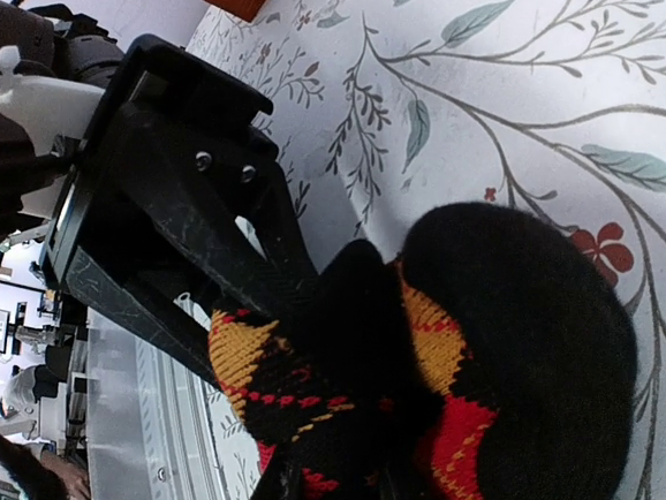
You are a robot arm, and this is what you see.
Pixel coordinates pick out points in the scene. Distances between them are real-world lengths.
Report the point-to-point distance between point (105, 410) and point (570, 16).

55.5cm.

Report the point-to-point distance between point (458, 313) and point (290, 21).

23.0cm.

Report the point-to-point distance between point (621, 237) and point (434, 42).

9.5cm.

